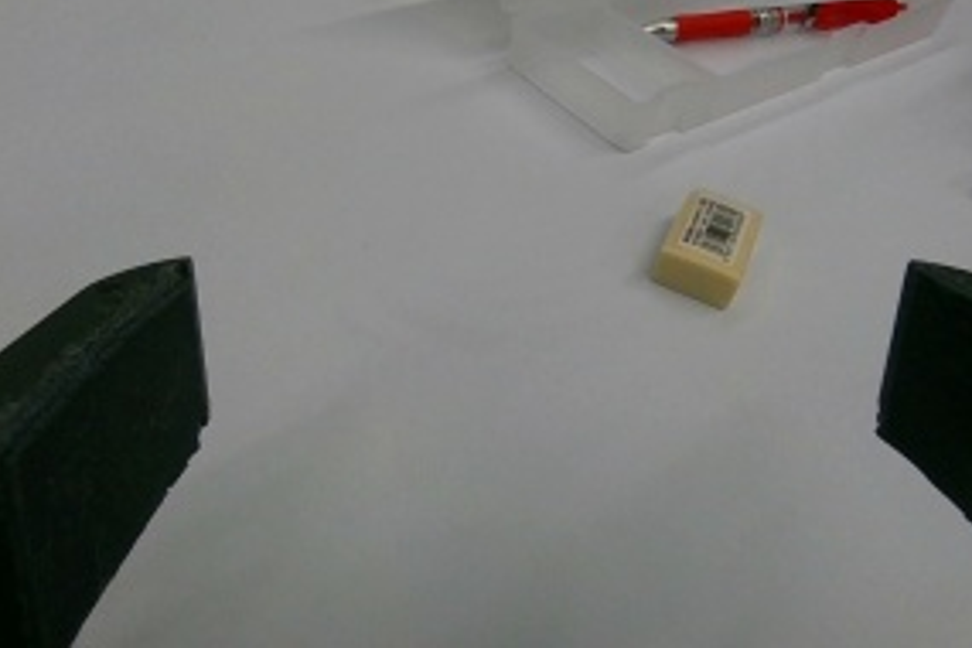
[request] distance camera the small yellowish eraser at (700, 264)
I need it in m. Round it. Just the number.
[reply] 0.20
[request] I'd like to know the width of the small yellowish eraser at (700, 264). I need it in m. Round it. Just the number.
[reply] 0.02
